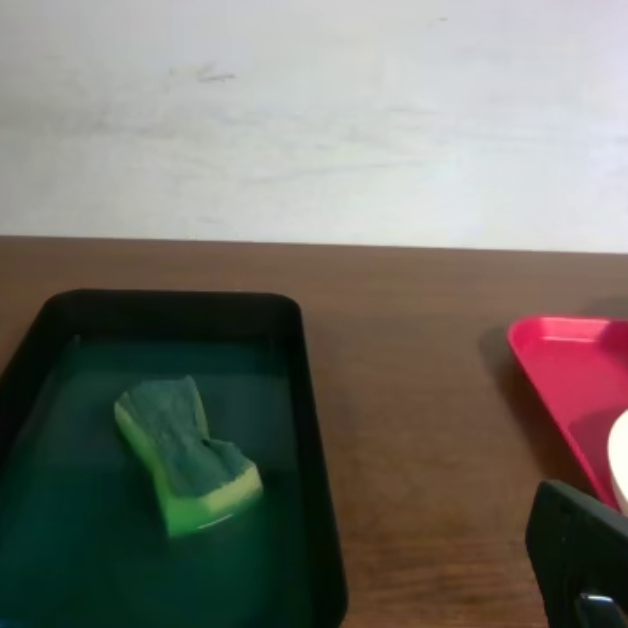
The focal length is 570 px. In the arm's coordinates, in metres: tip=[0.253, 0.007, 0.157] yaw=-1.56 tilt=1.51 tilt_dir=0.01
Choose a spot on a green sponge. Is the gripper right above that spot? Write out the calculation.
Green sponge: pixel (204, 477)
Where the gripper would land: below the picture
Offset right in the picture ≈ -0.019 m
Offset up in the picture ≈ 0.145 m
Picture right, in the arm's axes = (cos(yaw), sin(yaw)) = (cos(-1.56), sin(-1.56)) = (0.011, -1.000)
Picture up, in the arm's axes = (-sin(yaw), cos(yaw)) = (1.000, 0.011)
Move = offset right × picture right + offset up × picture up = -0.019 × (0.011, -1.000) + 0.145 × (1.000, 0.011) = (0.145, 0.021) m
Target = tip + move = (0.253, 0.007) + (0.145, 0.021) = (0.398, 0.028) m
Length of the move = √(0.145² + 0.021²) = 0.147 m
Lined up (within 0.02 m)? 0.147 ≥ 0.02, so no
